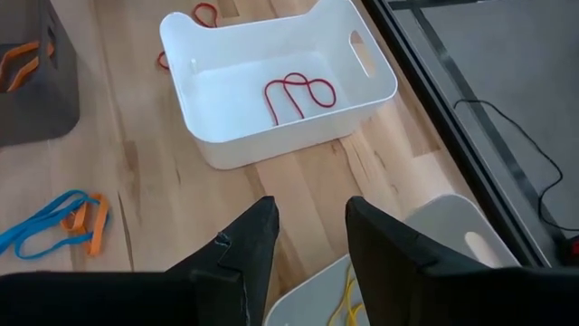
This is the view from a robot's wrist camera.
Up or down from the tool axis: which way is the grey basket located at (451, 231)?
Down.
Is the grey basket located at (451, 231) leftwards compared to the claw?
No.
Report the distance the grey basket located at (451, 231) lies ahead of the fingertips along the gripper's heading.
Approx. 13.0 cm.
